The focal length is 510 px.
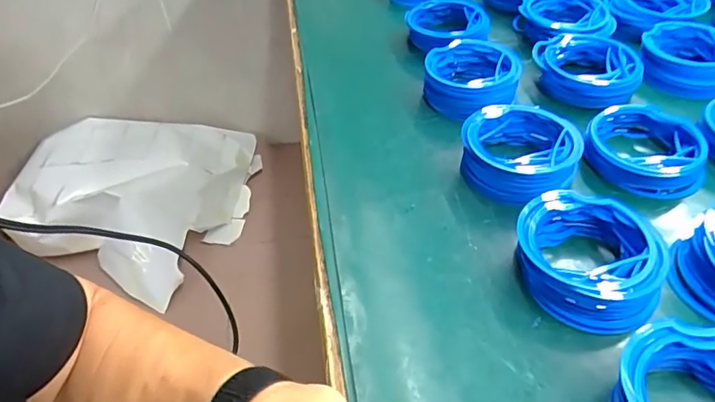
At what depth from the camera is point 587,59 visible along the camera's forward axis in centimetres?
58.7

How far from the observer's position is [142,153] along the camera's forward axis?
56.46 inches

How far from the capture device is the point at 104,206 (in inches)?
51.90

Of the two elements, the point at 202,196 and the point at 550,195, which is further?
the point at 202,196

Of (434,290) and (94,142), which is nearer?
(434,290)

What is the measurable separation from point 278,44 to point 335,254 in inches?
46.57

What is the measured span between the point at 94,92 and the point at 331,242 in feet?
4.53

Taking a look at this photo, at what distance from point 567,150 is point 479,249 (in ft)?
0.40

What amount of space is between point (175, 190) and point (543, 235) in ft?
3.71

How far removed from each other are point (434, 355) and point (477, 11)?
0.46 meters

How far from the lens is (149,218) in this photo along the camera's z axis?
1340 mm

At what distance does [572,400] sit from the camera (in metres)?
0.33

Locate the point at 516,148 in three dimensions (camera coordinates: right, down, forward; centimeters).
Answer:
(15.6, -5.2, 50.7)

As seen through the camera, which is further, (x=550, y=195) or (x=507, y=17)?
(x=507, y=17)

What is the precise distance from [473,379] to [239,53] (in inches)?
54.02

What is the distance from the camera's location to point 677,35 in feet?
1.98

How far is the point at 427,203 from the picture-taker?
17.72 inches

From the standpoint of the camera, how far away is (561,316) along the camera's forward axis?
37.1cm

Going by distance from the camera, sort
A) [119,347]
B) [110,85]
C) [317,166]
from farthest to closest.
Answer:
1. [110,85]
2. [317,166]
3. [119,347]

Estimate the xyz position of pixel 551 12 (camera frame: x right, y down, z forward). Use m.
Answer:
(0.244, -0.237, 0.653)

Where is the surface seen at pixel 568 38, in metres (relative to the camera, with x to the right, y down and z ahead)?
(0.239, -0.183, 0.587)

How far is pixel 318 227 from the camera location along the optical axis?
43.9 cm

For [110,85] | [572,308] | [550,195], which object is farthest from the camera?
[110,85]
